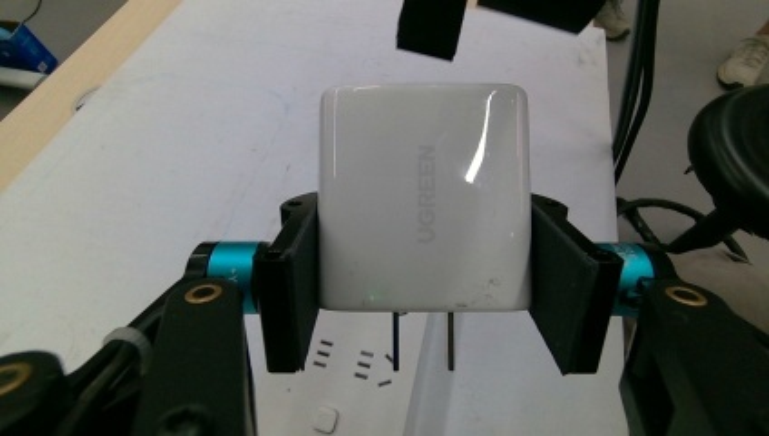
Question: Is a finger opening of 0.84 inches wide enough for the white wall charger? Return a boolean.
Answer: False

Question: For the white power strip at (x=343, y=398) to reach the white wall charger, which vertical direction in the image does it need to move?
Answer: Up

